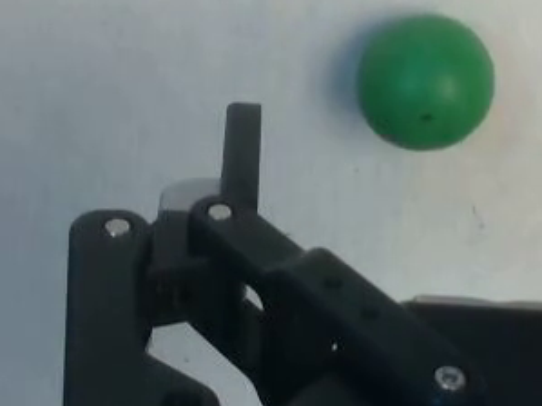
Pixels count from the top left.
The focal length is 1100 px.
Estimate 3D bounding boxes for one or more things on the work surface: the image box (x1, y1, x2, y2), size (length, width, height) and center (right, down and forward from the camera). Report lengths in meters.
- green ball: [355, 14, 495, 150]; [0.040, 0.035, 0.041]; [0.049, -0.043, 0.358] m

